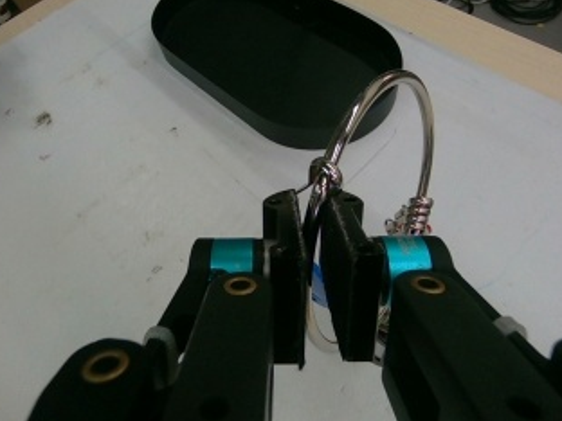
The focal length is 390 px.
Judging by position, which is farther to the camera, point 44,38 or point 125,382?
point 44,38

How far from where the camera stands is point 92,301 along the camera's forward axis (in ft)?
1.007

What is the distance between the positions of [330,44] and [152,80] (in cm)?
19.5

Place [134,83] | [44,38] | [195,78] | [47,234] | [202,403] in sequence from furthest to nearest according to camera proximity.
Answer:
[44,38]
[134,83]
[195,78]
[47,234]
[202,403]

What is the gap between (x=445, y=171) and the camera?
1.062 feet

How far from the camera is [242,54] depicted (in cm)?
41.8

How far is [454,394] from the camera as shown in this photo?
0.051 meters

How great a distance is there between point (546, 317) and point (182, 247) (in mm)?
265

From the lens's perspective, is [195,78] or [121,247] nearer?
[121,247]

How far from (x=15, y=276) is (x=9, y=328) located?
0.148ft

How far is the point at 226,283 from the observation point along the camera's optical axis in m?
0.071

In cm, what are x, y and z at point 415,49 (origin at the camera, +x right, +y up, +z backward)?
(13.3, 16.1, -39.2)

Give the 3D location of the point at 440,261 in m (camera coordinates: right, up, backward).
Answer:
(0.033, -0.011, -0.082)

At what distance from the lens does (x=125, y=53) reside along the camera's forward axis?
0.450m

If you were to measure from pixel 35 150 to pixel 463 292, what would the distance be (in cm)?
44.1

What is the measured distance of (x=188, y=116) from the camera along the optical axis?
1.274 feet

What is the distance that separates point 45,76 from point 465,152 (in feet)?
1.518

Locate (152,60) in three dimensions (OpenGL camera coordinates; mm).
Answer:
(-146, 171, -437)

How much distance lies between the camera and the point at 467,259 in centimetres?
28.7

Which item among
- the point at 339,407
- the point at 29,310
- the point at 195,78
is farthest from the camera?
the point at 195,78

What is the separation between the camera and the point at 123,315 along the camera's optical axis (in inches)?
11.75

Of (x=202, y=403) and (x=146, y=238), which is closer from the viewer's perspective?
(x=202, y=403)

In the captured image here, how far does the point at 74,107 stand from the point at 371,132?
317 mm
